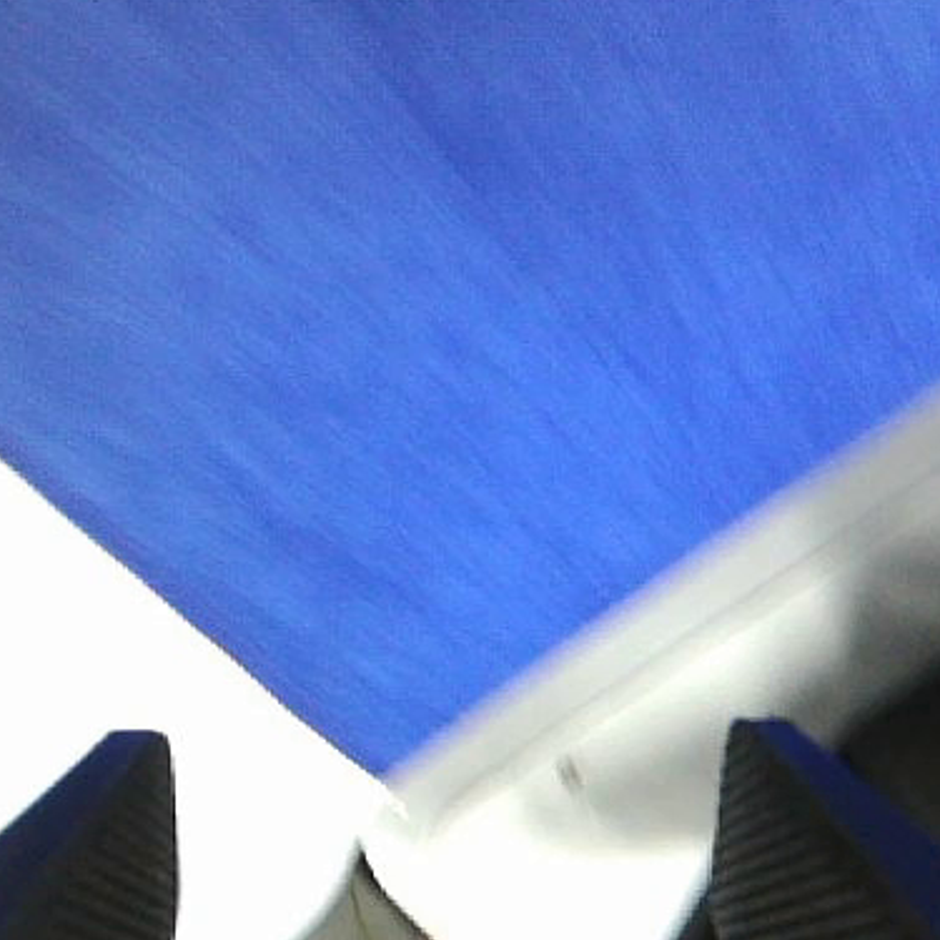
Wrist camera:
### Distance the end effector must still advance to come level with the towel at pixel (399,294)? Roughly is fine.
Roughly 11 centimeters.

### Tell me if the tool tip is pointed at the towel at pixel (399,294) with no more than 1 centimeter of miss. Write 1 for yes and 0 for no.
0

